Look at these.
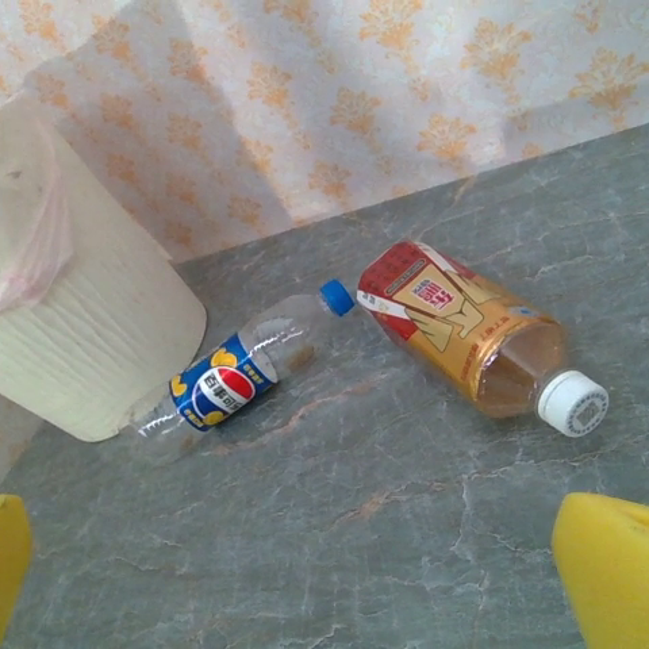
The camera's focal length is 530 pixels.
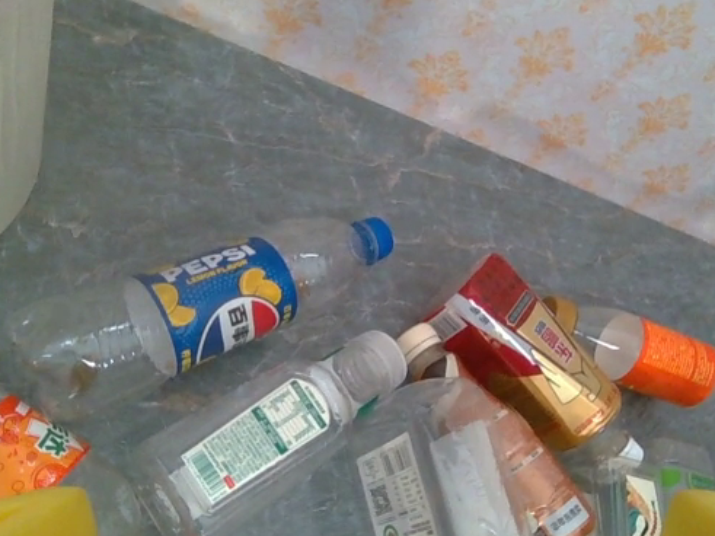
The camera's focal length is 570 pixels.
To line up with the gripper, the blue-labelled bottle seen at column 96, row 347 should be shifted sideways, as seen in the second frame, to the right.
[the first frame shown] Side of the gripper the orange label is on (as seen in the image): right
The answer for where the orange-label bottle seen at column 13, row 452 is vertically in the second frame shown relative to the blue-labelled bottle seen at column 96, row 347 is down.
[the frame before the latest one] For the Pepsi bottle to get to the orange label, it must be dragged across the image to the right.
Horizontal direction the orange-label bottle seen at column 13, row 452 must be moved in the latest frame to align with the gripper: right.
